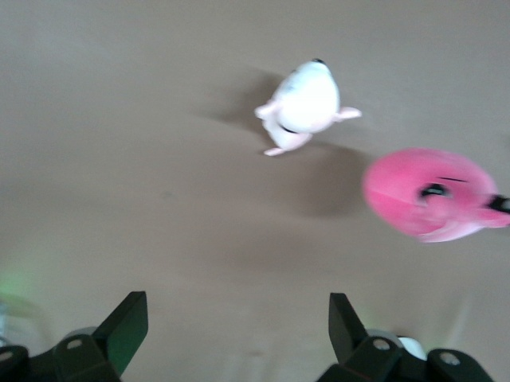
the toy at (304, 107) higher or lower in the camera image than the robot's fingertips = higher
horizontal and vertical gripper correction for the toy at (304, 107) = right by 79 mm, up by 165 mm
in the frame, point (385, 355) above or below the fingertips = below
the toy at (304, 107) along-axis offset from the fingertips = 313 mm
